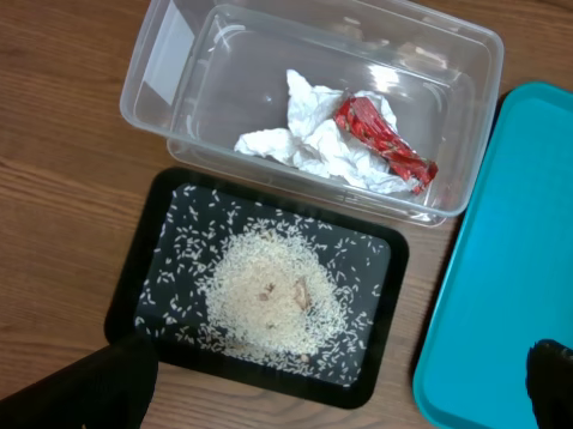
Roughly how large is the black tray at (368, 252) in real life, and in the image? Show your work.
Actual size ~ 28.7 cm
Edges: (129, 252), (388, 327)
Apparent size = sqrt((388 - 129)**2 + (327 - 252)**2) = 270 px
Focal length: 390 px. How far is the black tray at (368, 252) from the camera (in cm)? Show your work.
Depth = focal length * actual size / apparent size = 390 * 28.7 / 270 = 41.5 cm
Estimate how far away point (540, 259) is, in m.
0.46
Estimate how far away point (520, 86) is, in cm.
46.3
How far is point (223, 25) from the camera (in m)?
0.44
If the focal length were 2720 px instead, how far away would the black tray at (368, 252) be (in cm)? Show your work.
Depth = focal length * actual size / apparent size = 2720 * 28.7 / 270 = 289.1 cm
